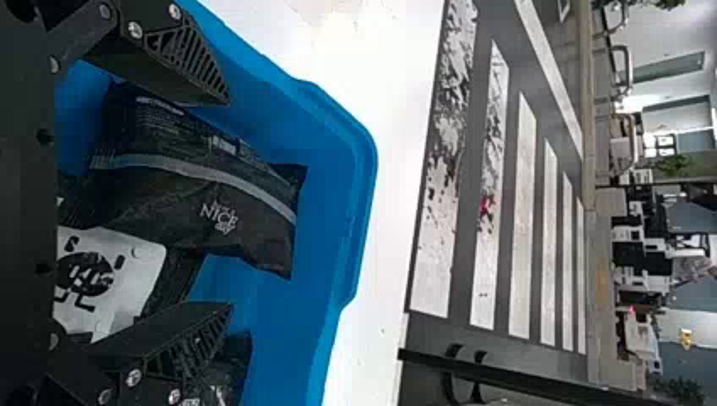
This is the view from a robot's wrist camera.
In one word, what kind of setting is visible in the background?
Office
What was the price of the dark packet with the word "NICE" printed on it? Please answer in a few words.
The photo cannot show that.
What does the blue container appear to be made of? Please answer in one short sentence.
The blue container appears to be made of plastic.
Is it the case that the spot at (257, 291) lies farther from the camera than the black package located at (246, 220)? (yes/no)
Yes
